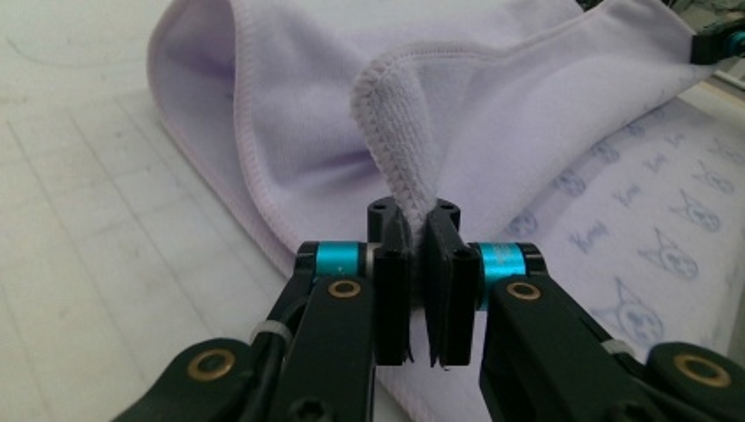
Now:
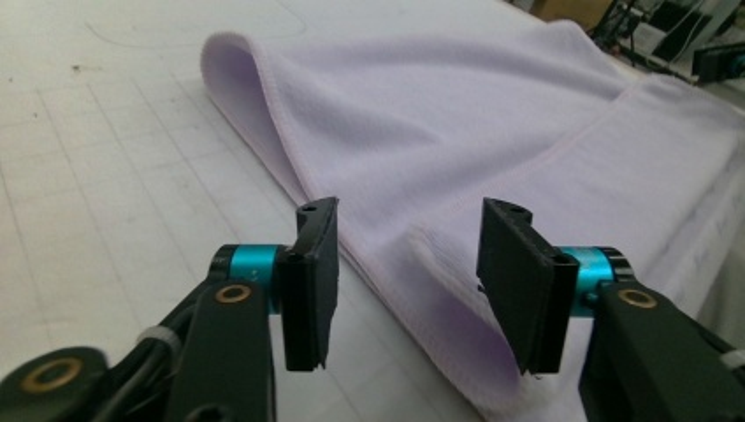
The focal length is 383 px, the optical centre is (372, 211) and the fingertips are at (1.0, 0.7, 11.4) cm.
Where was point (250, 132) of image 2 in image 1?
[213, 171]
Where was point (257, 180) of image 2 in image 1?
[225, 235]
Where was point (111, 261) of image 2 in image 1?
[36, 380]
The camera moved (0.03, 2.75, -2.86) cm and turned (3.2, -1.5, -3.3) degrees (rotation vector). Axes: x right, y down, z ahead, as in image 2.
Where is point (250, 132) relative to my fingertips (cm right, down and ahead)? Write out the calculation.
Same point in image 1: (213, 171)
Lens distortion: small
With the camera's turn undone = (213, 171) rotated by (-3.2, 1.5, 3.3) degrees = (227, 184)
Shift in y = 184 - 132 = 52 px
Pixels from centre = 184 - 211 = -27 px
Depth = (focal length × move down - pixels from centre × move ahead) / shift = (383 × 2.75 - (-27) × (-2.86)) / 52 = (1053.25 - 77.22) / 52 = 976.03 / 52 = 18.8 cm
Right of the camera = (x - centre x) × depth / focal length = (250 - 372) × 18.8 / 383 = -6.0 cm
Down from the camera = (y - centre y) × depth / focal length = (132 - 211) × 18.8 / 383 = -3.9 cm
From the fingertips = (right, down, depth) - fingertips = (-6.0, -3.9, 18.8) - (1.0, 0.7, 11.4) = (-7.0, -4.6, 7.4) cm
Is that point where the fingertips would close? no
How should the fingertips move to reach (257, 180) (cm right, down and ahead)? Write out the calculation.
Same point in image 1: (225, 235)
Lens distortion: small
With the camera's turn undone = (225, 235) rotated by (-3.2, 1.5, 3.3) degrees = (234, 248)
Shift in y = 248 - 180 = 68 px
Pixels from centre = 248 - 211 = 37 px
Depth = (focal length × move down - pixels from centre × move ahead) / shift = (383 × 2.75 - 37 × (-2.86)) / 68 = (1053.25 - (-105.82)) / 68 = 1159.07 / 68 = 17.0 cm
Right of the camera = (x - centre x) × depth / focal length = (257 - 372) × 17.0 / 383 = -5.1 cm
Down from the camera = (y - centre y) × depth / focal length = (180 - 211) × 17.0 / 383 = -1.4 cm
From the fingertips = (right, down, depth) - fingertips = (-5.1, -1.4, 17.0) - (1.0, 0.7, 11.4) = (-6.1, -2.1, 5.6) cm
Is that point where the fingertips would close? no
